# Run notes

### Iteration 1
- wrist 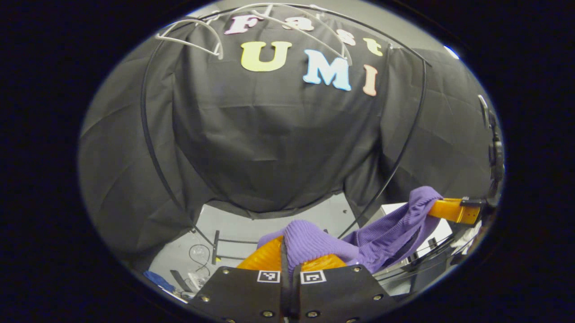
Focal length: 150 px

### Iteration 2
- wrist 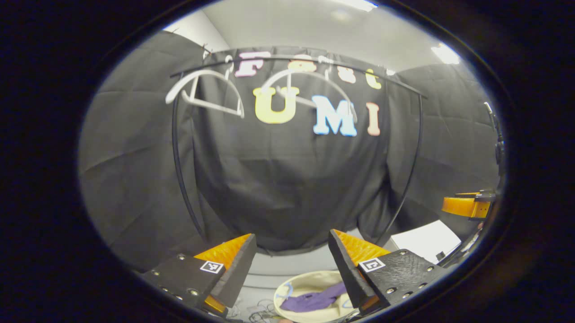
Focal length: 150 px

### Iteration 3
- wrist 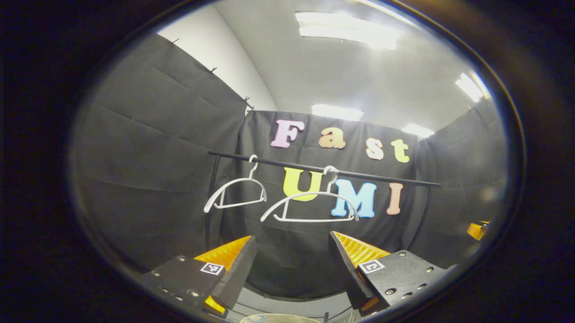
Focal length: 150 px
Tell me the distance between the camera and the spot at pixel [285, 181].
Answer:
1.150 meters
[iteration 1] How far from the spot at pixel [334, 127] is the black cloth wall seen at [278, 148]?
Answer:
0.417 meters
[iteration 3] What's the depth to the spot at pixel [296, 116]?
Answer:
1.398 meters
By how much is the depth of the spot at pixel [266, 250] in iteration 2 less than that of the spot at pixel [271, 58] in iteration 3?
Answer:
0.888 meters
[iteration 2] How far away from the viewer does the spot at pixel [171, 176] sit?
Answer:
0.655 meters
